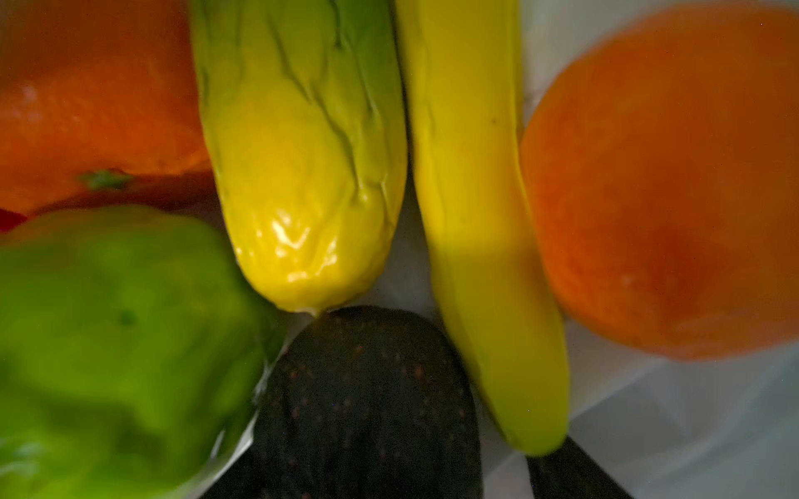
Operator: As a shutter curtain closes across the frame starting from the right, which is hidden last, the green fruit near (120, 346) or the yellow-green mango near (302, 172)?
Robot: the green fruit
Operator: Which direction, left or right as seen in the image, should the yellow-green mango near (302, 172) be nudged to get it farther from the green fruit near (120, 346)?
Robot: right
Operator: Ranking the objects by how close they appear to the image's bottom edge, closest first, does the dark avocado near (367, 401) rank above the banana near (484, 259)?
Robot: yes
